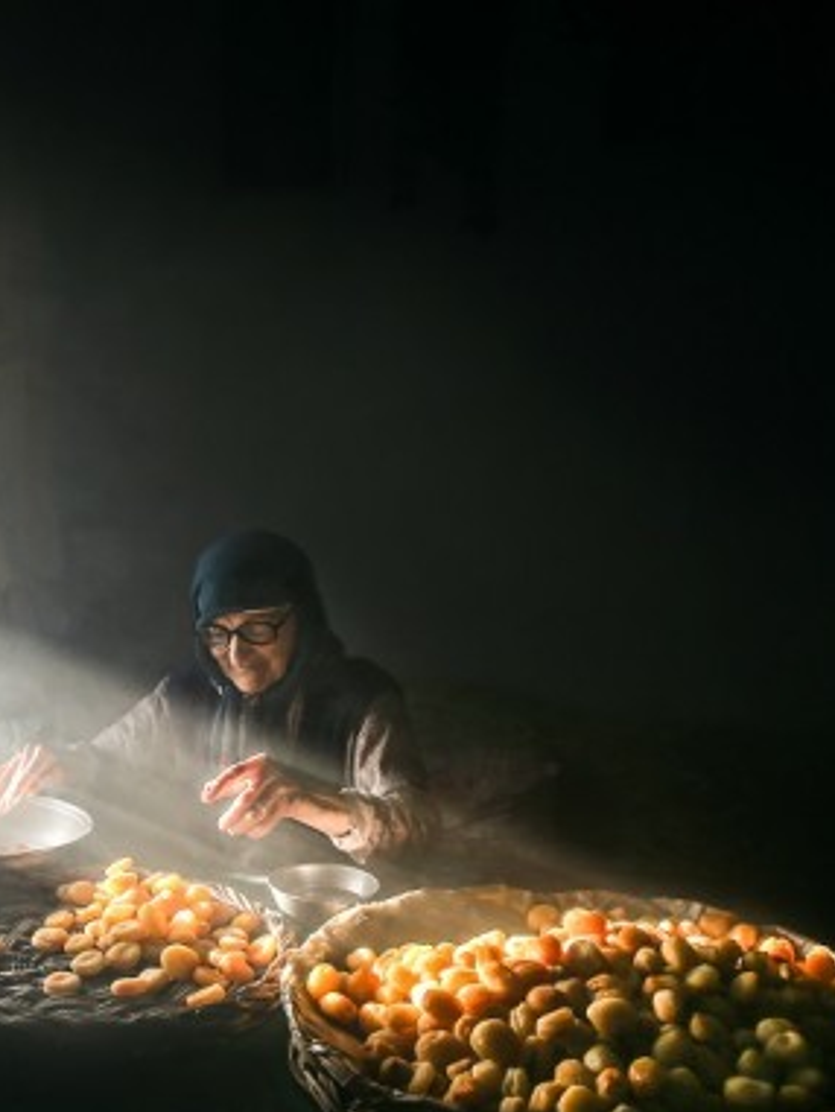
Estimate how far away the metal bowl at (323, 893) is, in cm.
195.2
